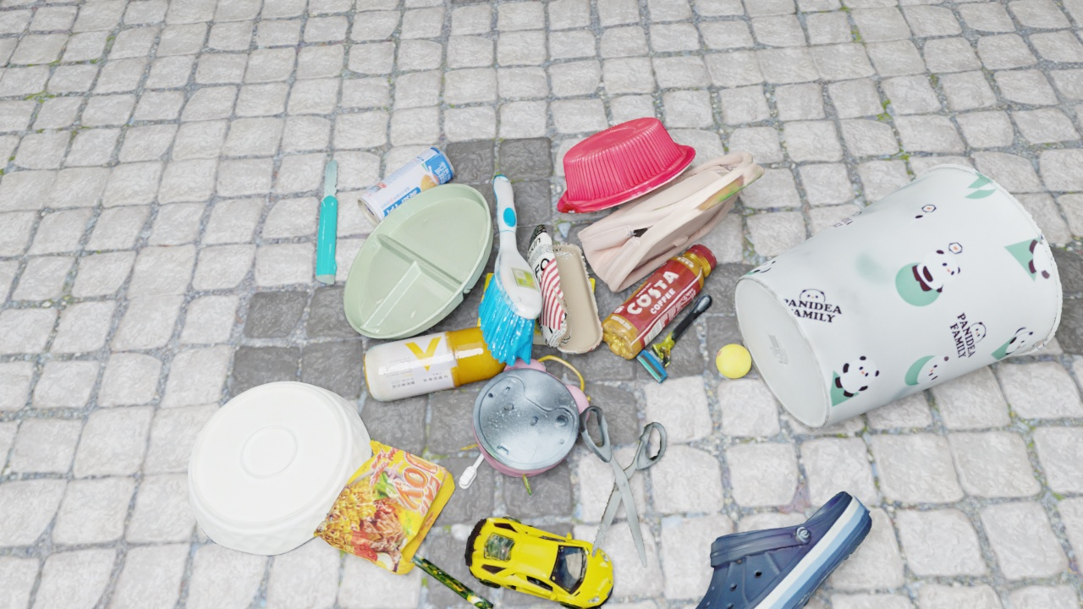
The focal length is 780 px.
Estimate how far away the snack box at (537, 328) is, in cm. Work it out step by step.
Edges: (482, 290), (594, 294)
Actual size across the view ≈ 14.0 cm
Size in pixels = sqrt((594 - 482)^2 + (294 - 290)^2) = 112 px
Distance = focal length * actual size / size in pixels = 780 * 14.0 / 112 = 97.5 cm
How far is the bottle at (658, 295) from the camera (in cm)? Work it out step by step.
Edges: (609, 349), (709, 250)
Actual size across the view ≈ 17.4 cm
Size in pixels = sqrt((709 - 609)^2 + (349 - 250)^2) = 141 px
Distance = focal length * actual size / size in pixels = 780 * 17.4 / 141 = 96.3 cm
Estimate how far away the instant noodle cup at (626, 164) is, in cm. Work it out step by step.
Edges: (556, 205), (695, 150)
Actual size across the view ≈ 19.4 cm
Size in pixels = sqrt((695 - 556)^2 + (205 - 150)^2) = 149 px
Distance = focal length * actual size / size in pixels = 780 * 19.4 / 149 = 101.6 cm
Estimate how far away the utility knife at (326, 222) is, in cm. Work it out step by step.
Edges: (328, 162), (325, 284)
Actual size across the view ≈ 17.0 cm
Size in pixels = sqrt((328 - 325)^2 + (284 - 162)^2) = 122 px
Distance = focal length * actual size / size in pixels = 780 * 17.0 / 122 = 108.7 cm
